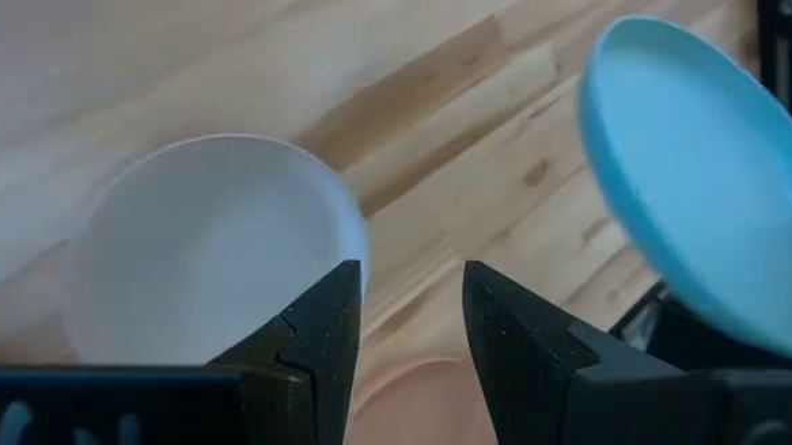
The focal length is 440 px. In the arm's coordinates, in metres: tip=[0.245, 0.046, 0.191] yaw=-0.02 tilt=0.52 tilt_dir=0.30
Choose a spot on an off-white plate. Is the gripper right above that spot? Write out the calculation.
Off-white plate: at (226, 221)
Spot straight below the gripper: (245, 181)
Gap right in the image ≈ -0.013 m
Gap up in the image ≈ -0.025 m
Image right, in the arm's axes = (cos(yaw), sin(yaw)) = (cos(-0.02), sin(-0.02)) = (1.000, -0.020)
Image up, in the arm's axes = (-sin(yaw), cos(yaw)) = (0.020, 1.000)
Move = gap right × image right + gap up × image up = -0.013 × (1.000, -0.020) + (-0.025) × (0.020, 1.000) = (-0.013, -0.025) m
New position = tip + move = (0.245, 0.046) + (-0.013, -0.025) = (0.232, 0.021) m
Distance to move = √((-0.013)² + (-0.025)²) = 0.028 m
Lined up (within 0.02 m)? 0.028 ≥ 0.02, so no
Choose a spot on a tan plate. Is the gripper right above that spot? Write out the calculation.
Tan plate: at (421, 406)
Spot straight below the gripper: (245, 181)
Gap right in the image ≈ 0.151 m
Gap up in the image ≈ -0.225 m
Image right, in the arm's axes = (cos(yaw), sin(yaw)) = (cos(-0.02), sin(-0.02)) = (1.000, -0.020)
Image up, in the arm's axes = (-sin(yaw), cos(yaw)) = (0.020, 1.000)
Move = gap right × image right + gap up × image up = 0.151 × (1.000, -0.020) + (-0.225) × (0.020, 1.000) = (0.146, -0.228) m
New position = tip + move = (0.245, 0.046) + (0.146, -0.228) = (0.391, -0.182) m
Distance to move = √(0.146² + (-0.228)²) = 0.271 m
Lined up (within 0.02 m)? 0.271 ≥ 0.02, so no
